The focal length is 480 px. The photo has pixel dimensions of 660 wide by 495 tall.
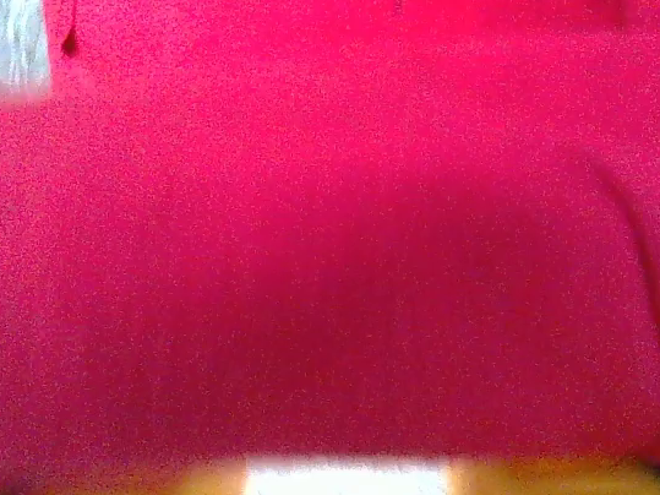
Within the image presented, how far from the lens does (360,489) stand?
259 millimetres

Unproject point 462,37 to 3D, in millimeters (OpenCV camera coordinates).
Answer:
(47, -74, 164)

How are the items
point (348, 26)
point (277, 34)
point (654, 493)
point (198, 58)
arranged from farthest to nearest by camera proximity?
point (198, 58) > point (277, 34) > point (348, 26) > point (654, 493)

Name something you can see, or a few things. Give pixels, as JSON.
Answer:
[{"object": "red t-shirt", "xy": [339, 181]}]

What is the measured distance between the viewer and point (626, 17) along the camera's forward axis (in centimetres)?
13.1

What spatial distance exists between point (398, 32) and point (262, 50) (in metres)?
0.08

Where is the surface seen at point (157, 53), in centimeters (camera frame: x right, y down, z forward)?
(-10.6, -12.0, 29.1)

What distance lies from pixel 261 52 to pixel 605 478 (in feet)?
0.73

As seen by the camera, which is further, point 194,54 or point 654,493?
point 194,54

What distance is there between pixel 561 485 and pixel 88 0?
1.296 ft

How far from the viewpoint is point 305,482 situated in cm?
29.0

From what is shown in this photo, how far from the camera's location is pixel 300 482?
0.960 ft

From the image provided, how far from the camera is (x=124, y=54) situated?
316 millimetres

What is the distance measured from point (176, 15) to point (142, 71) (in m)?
0.05

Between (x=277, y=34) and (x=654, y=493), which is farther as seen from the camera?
(x=277, y=34)

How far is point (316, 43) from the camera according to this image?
208mm

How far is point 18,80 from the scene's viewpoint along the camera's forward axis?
1.463 feet

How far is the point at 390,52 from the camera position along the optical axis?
7.23 inches
